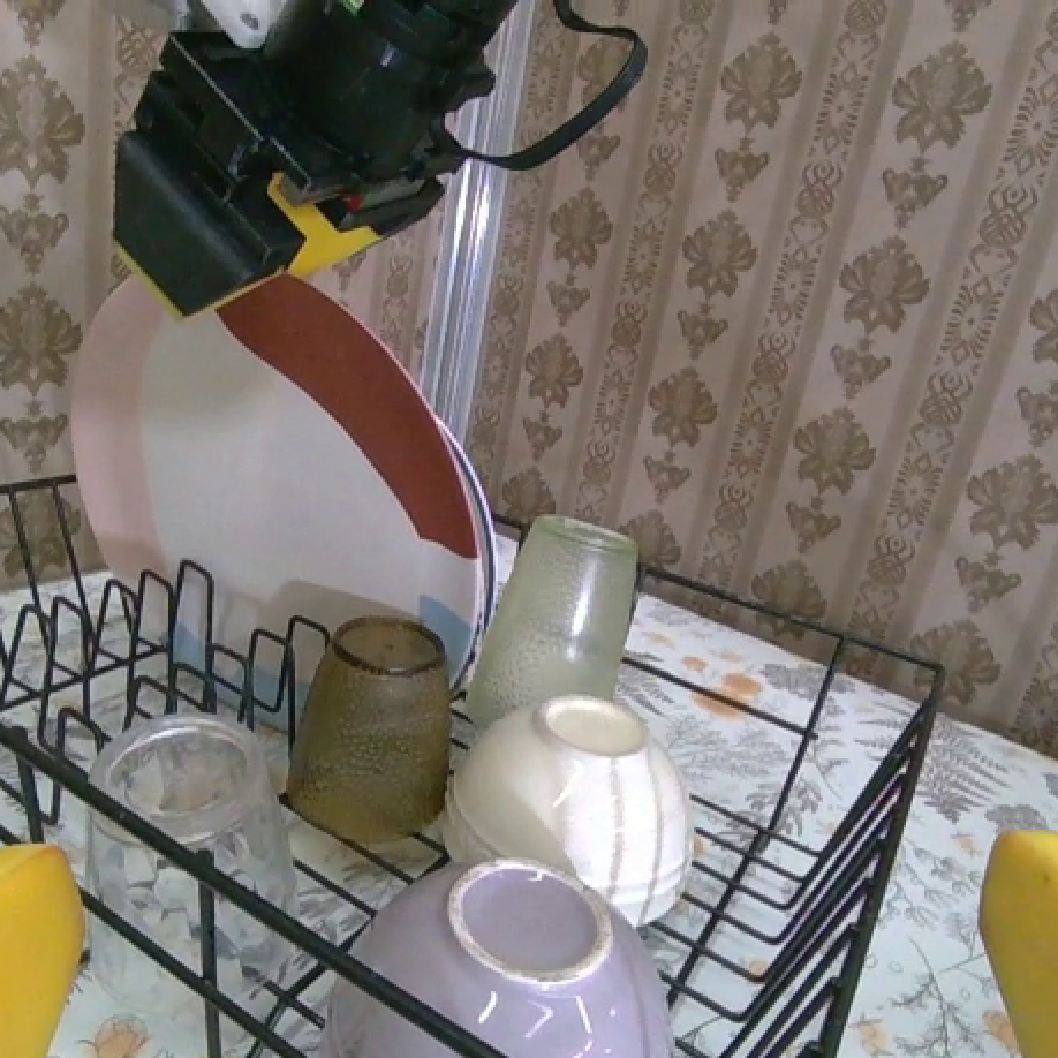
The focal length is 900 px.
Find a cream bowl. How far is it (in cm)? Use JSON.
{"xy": [570, 784], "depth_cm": 36.1}
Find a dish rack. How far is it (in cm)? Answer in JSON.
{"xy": [35, 713], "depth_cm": 47.5}
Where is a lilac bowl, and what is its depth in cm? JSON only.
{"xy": [508, 946], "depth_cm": 26.3}
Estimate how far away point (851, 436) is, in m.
0.733
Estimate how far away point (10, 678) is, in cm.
46.2
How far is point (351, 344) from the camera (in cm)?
37.5
